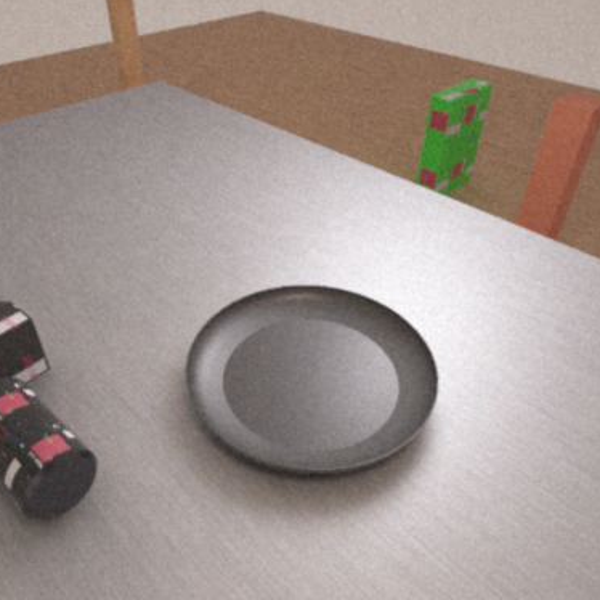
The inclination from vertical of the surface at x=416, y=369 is 64°.
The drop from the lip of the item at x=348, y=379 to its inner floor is 2.4 cm.
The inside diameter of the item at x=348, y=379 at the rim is 25.1 cm.
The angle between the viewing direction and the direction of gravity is 51°.
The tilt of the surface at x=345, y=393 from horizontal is 0°.
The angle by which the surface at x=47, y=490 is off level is 90°.
